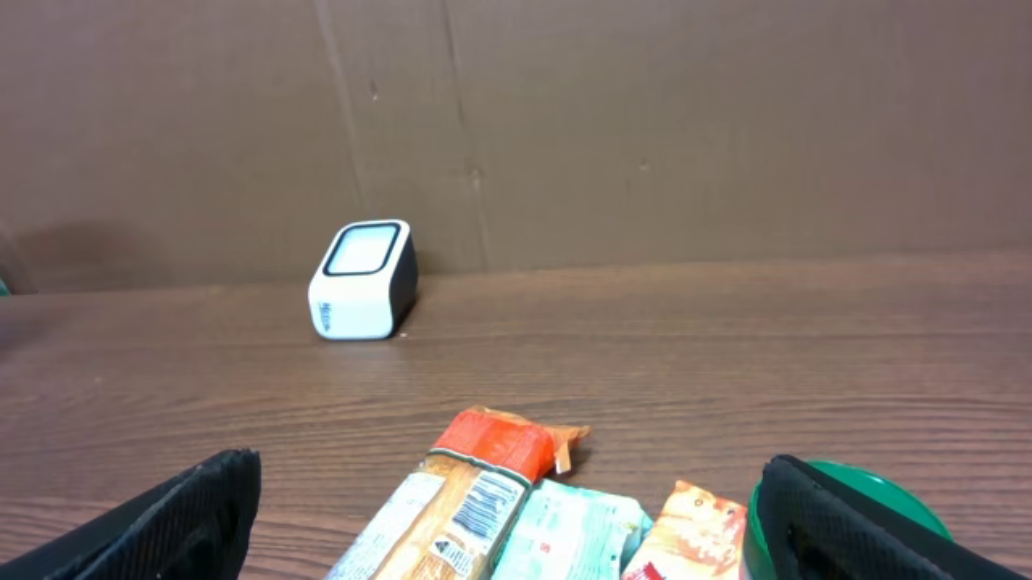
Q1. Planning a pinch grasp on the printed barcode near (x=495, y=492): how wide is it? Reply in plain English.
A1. For the printed barcode near (x=495, y=492), the width is 2.5 cm.

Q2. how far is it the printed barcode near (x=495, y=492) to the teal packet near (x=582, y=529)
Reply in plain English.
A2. From the printed barcode near (x=495, y=492) to the teal packet near (x=582, y=529) it is 5.1 cm.

